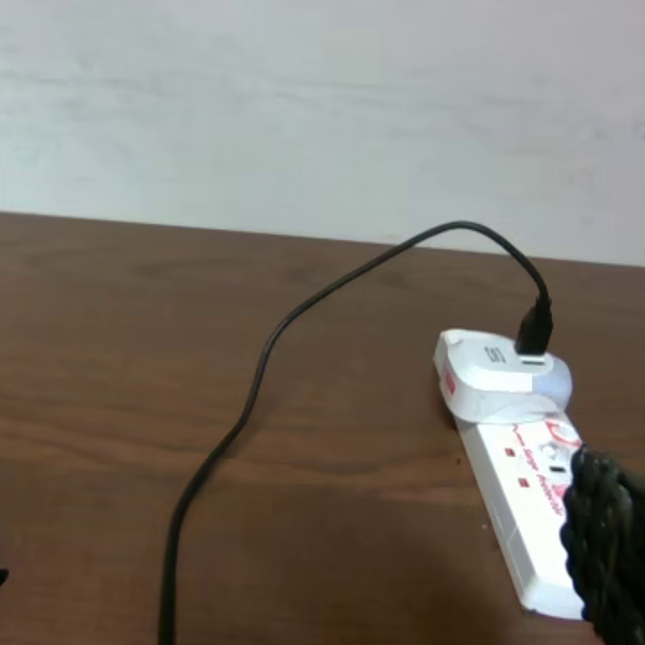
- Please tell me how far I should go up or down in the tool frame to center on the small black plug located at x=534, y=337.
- down 3.1 inches
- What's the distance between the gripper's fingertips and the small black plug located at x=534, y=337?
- around 11.4 inches
